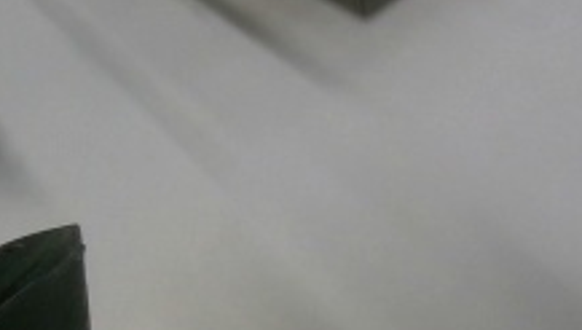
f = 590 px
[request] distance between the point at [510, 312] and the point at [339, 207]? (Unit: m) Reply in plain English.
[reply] Taking depth into account, the point at [510, 312] and the point at [339, 207] are 0.076 m apart.
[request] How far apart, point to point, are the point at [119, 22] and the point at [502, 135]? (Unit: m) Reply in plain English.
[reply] A string stretched from the point at [119, 22] to the point at [502, 135] would measure 0.225 m.
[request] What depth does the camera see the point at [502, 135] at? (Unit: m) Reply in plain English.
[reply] The camera's distance to the point at [502, 135] comes out to 0.244 m.
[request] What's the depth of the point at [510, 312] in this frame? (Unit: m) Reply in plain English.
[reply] By my estimate, the point at [510, 312] is 0.194 m from the camera.
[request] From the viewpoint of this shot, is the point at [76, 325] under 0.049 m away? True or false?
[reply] False
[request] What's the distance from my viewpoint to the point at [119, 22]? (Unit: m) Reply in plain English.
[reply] Relative to the camera, the point at [119, 22] sits at a depth of 0.346 m.
